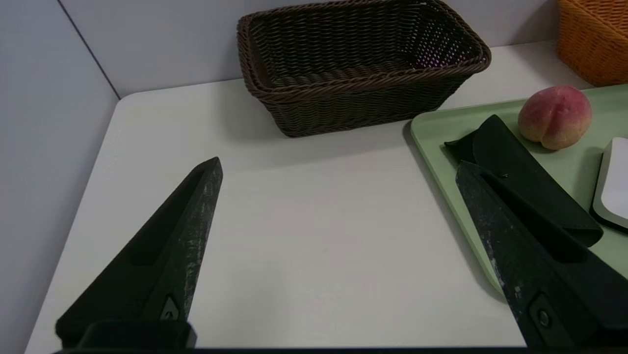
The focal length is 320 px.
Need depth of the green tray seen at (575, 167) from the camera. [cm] 38
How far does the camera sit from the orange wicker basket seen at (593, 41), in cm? 46
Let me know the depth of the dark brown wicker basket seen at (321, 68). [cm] 51
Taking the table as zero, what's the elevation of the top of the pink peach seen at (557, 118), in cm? 7
